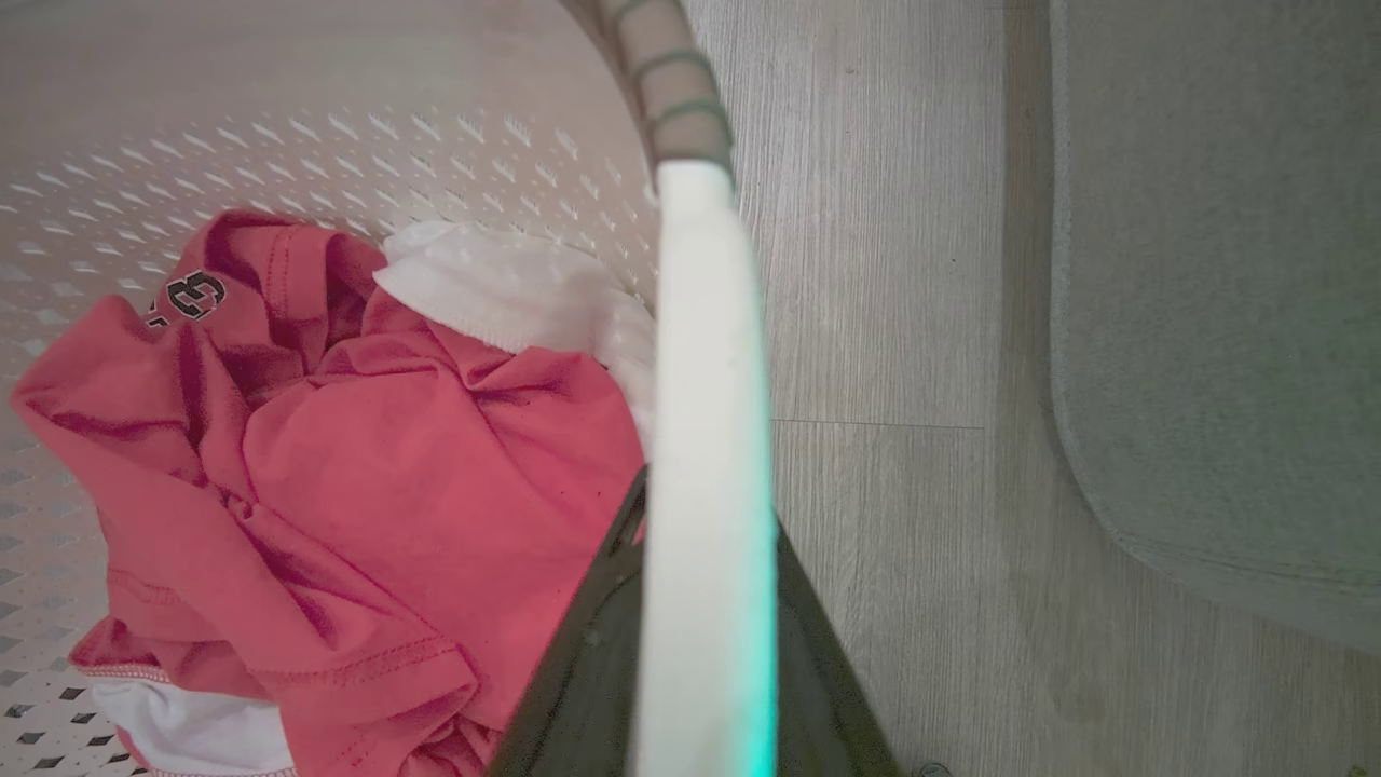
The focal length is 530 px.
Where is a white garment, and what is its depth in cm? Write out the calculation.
Location: (505, 287)
Endpoints: (514, 352), (577, 250)
Apparent size = √((577 - 514)² + (352 - 250)²) = 120 px
Physical size ≈ 4.0 cm
Depth = focal length × physical size / apparent size = 530 × 4.0 / 120 = 17.7 cm
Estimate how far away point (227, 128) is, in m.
0.151
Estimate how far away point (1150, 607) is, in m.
0.348
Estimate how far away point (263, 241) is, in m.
0.176
